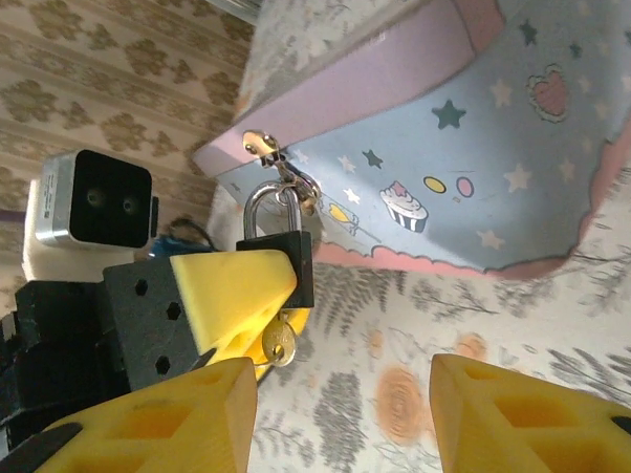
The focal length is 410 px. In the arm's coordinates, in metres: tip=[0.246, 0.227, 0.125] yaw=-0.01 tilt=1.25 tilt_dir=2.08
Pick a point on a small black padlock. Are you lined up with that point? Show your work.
Small black padlock: at (303, 251)
Where the gripper would land if it went straight down: (599, 402)
Gap right in the picture ≈ -0.036 m
Gap up in the picture ≈ 0.050 m
Picture right, in the arm's axes = (cos(yaw), sin(yaw)) = (cos(-0.01), sin(-0.01)) = (1.000, -0.010)
Picture up, in the arm's axes = (-sin(yaw), cos(yaw)) = (0.010, 1.000)
Move = gap right × picture right + gap up × picture up = -0.036 × (1.000, -0.010) + 0.050 × (0.010, 1.000) = (-0.035, 0.050) m
New position = tip + move = (0.246, 0.227) + (-0.035, 0.050) = (0.211, 0.277) m
Distance to move = √((-0.035)² + 0.050²) = 0.061 m
Lined up (within 0.02 m)? 0.061 ≥ 0.02, so no
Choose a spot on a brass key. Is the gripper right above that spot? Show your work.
Brass key: at (276, 343)
Where the gripper would land if it went straight down: (599, 402)
Gap right in the picture ≈ -0.058 m
Gap up in the picture ≈ 0.021 m
Picture right, in the arm's axes = (cos(yaw), sin(yaw)) = (cos(-0.01), sin(-0.01)) = (1.000, -0.010)
Picture up, in the arm's axes = (-sin(yaw), cos(yaw)) = (0.010, 1.000)
Move = gap right × picture right + gap up × picture up = -0.058 × (1.000, -0.010) + 0.021 × (0.010, 1.000) = (-0.058, 0.022) m
New position = tip + move = (0.246, 0.227) + (-0.058, 0.022) = (0.188, 0.249) m
Distance to move = √((-0.058)² + 0.022²) = 0.062 m
Lined up (within 0.02 m)? 0.062 ≥ 0.02, so no
